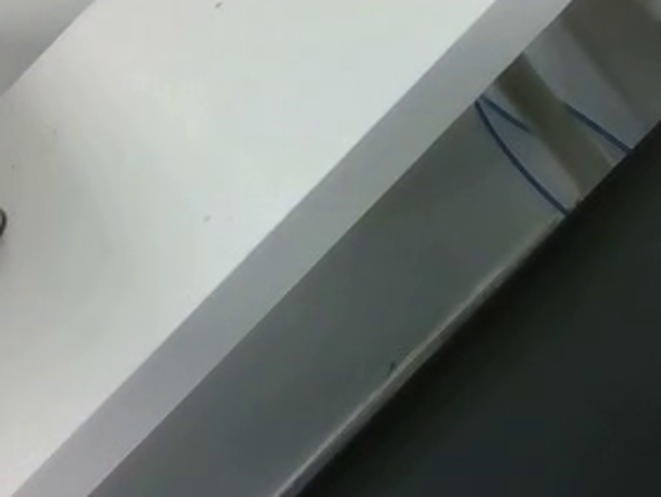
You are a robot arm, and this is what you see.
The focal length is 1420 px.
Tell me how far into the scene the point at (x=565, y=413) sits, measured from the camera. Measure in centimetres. The point at (x=565, y=413) lies at roughly 58.8 centimeters from the camera.
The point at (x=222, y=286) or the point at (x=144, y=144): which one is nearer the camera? Comparing the point at (x=222, y=286) with the point at (x=144, y=144), the nearer to the camera is the point at (x=222, y=286).
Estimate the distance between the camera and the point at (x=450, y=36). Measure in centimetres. The point at (x=450, y=36) has a depth from the camera of 76.7 centimeters.
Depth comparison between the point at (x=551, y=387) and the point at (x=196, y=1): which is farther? Between the point at (x=551, y=387) and the point at (x=196, y=1), the greater distance from the camera belongs to the point at (x=196, y=1).
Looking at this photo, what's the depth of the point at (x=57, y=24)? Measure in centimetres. The distance between the lens and the point at (x=57, y=24) is 126.0 centimeters.
